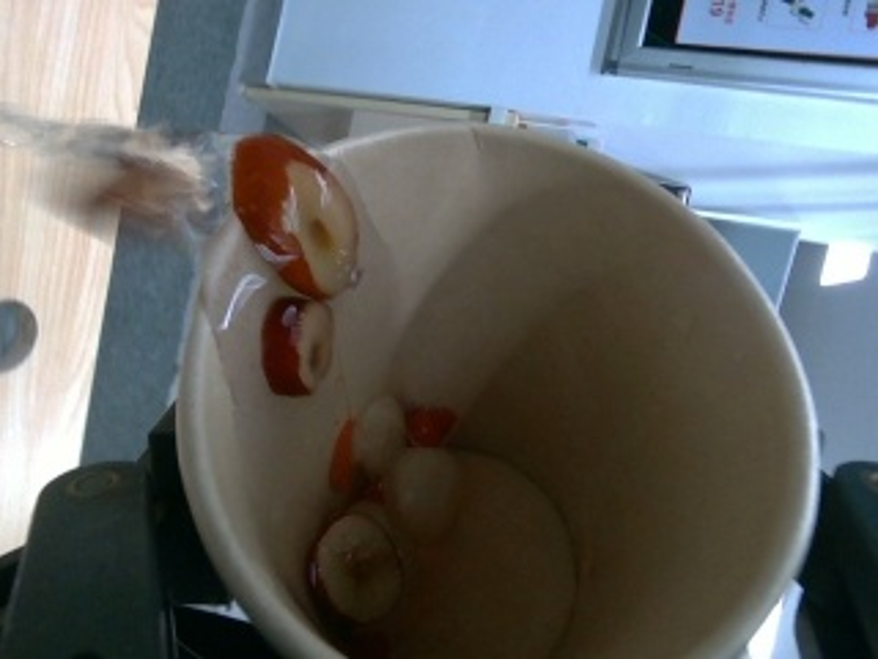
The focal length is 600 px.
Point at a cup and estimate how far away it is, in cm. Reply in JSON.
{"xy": [591, 341], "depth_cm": 11.4}
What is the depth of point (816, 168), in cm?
140.4
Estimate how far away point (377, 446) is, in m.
0.131
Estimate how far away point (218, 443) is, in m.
0.072
